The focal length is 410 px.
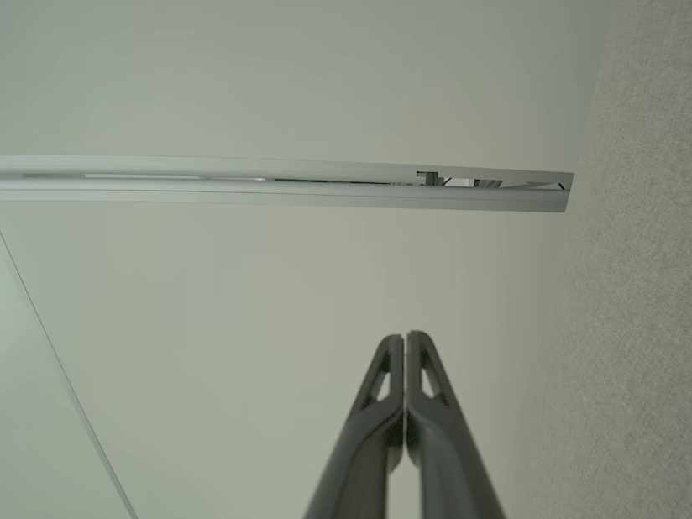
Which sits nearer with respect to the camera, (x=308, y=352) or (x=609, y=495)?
(x=609, y=495)

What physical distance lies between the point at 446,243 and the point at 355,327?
0.181 meters

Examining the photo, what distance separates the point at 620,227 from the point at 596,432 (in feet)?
0.471

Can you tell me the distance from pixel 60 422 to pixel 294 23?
0.767 metres

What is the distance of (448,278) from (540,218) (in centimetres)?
14.2

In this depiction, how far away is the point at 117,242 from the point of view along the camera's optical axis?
593mm

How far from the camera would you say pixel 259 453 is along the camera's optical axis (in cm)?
74.4

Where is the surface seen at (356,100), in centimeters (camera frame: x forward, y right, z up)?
(47.5, 1.2, 17.9)

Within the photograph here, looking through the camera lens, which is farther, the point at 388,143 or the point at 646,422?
the point at 388,143

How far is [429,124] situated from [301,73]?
153 mm

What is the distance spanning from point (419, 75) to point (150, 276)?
44.6 cm

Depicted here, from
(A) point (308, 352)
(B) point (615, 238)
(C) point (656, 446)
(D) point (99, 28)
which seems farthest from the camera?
(A) point (308, 352)

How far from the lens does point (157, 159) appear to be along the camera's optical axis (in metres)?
0.531

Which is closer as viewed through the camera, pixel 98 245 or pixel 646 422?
pixel 646 422

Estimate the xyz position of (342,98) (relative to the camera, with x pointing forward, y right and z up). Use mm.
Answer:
(477, -4, 181)

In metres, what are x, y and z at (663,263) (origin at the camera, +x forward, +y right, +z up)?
(0.201, 0.170, -0.002)

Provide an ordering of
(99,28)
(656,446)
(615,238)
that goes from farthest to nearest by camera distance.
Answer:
(99,28) → (615,238) → (656,446)

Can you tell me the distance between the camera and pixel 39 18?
1.589ft

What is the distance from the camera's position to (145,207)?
22.23 inches

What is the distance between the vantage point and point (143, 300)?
2.064ft

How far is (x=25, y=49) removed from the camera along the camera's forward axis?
1.644ft

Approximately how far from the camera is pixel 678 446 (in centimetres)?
17.7

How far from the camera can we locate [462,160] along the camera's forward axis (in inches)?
19.12
